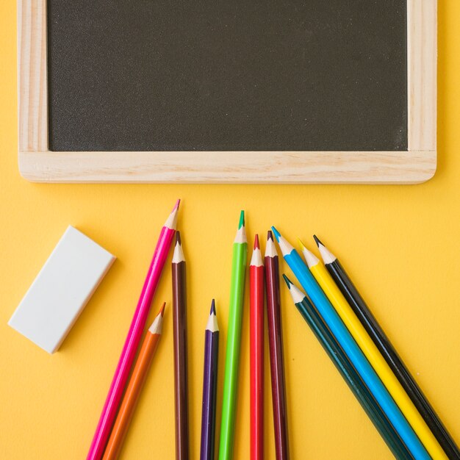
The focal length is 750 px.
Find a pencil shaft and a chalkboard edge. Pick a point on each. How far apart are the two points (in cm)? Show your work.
Pencil shaft: pixel (232, 351), depth ≈ 37.4 cm
Chalkboard edge: pixel (231, 168), depth ≈ 37.4 cm
Difference across the image ≈ 9.2 cm
Depth difference = 37.4 - 37.4 = 0.0 cm
Straight-line distance = √(difference across the image² + depth difference²) = √(9.2² + 0.0²) = 9.2 cm
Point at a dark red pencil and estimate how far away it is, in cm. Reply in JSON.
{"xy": [276, 348], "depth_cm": 37.3}
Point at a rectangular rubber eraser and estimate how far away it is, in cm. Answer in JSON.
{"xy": [61, 290], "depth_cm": 37.7}
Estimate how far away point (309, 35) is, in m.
0.38
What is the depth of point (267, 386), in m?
0.38
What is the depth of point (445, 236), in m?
0.39
